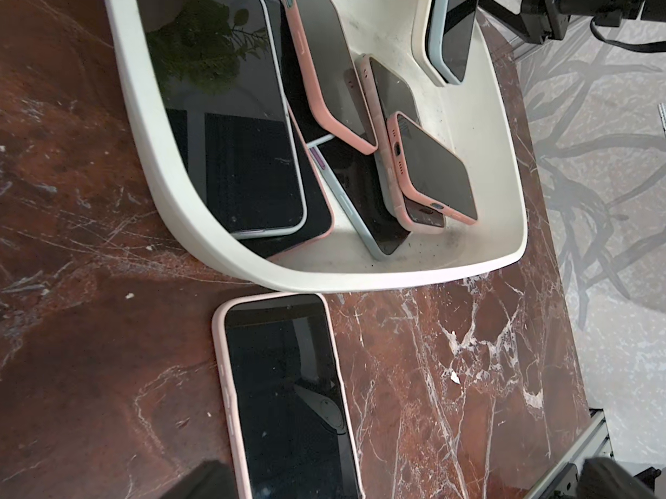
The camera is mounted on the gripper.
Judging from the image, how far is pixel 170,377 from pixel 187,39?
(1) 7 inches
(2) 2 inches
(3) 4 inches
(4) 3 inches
(1) 7 inches
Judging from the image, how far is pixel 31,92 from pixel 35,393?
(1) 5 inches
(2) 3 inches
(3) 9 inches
(1) 5 inches
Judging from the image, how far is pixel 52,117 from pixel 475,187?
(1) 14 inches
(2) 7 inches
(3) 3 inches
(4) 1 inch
(1) 14 inches
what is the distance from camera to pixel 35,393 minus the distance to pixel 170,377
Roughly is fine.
-1 inch
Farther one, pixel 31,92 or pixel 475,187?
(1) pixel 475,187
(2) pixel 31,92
(1) pixel 475,187
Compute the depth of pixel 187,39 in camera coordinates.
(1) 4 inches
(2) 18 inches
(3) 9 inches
(3) 9 inches
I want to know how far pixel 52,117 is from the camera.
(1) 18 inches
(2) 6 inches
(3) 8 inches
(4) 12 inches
(3) 8 inches
